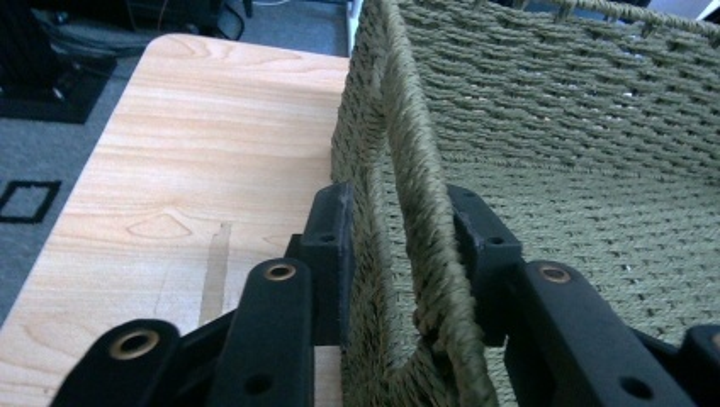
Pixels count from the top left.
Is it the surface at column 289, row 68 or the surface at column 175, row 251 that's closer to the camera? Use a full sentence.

In this photo, of the surface at column 289, row 68 and the surface at column 175, row 251, the one closer to the camera is the surface at column 175, row 251.

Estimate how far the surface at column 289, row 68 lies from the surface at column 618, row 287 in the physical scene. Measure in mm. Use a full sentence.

A straight line from the surface at column 618, row 287 to the surface at column 289, row 68 would be 285 millimetres long.

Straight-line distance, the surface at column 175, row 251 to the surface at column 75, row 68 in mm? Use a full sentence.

The actual distance between the surface at column 175, row 251 and the surface at column 75, row 68 is close to 1274 millimetres.

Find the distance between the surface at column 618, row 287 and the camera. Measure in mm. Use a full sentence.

The camera sees the surface at column 618, row 287 at a depth of 221 millimetres.

